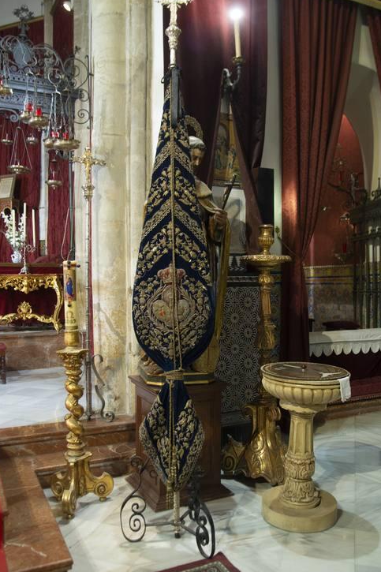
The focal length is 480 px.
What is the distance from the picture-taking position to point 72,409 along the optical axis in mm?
2896

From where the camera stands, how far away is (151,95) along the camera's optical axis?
3910 millimetres

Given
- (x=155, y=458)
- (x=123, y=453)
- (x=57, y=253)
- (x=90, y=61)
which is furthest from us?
(x=57, y=253)

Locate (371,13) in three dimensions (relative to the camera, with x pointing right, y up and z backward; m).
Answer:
(1.99, 3.01, -5.33)

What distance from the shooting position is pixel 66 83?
5.03 m

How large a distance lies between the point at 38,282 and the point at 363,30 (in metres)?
4.80

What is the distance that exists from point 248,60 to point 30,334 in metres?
3.91

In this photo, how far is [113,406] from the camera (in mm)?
3950

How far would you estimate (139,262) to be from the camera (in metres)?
2.53

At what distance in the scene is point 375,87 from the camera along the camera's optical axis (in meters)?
5.84

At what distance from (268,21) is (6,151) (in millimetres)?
6278

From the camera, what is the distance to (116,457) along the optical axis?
3.49 m

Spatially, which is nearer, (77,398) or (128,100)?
(77,398)

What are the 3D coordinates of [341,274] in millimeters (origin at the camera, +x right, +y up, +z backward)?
(2216, 173, -7096)

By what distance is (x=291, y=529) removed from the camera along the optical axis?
2.71m

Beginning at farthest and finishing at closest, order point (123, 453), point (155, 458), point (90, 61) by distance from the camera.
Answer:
point (90, 61)
point (123, 453)
point (155, 458)

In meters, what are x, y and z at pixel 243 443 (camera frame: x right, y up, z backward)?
(0.41, -1.22, -3.74)

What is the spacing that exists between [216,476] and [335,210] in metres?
5.35

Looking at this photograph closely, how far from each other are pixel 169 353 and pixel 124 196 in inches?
76.8

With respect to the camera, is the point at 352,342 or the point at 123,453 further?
the point at 352,342

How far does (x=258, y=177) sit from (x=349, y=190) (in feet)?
10.3

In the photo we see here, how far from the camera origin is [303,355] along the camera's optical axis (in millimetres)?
4461

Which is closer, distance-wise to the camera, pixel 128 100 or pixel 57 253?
pixel 128 100
